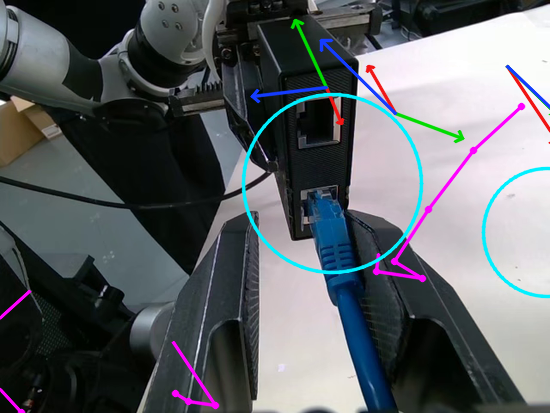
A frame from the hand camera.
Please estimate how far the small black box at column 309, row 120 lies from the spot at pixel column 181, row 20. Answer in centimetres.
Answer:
19 centimeters
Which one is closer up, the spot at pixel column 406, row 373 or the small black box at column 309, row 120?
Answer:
the spot at pixel column 406, row 373
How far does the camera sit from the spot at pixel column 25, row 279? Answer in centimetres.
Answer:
24 centimeters
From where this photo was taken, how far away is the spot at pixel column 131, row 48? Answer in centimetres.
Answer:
27 centimeters
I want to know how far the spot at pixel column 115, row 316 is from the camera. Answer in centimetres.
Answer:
58 centimeters
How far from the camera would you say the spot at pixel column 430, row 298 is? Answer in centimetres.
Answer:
6 centimeters
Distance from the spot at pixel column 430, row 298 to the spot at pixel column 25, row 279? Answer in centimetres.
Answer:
27 centimeters
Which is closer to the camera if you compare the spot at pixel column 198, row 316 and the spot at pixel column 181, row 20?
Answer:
the spot at pixel column 198, row 316
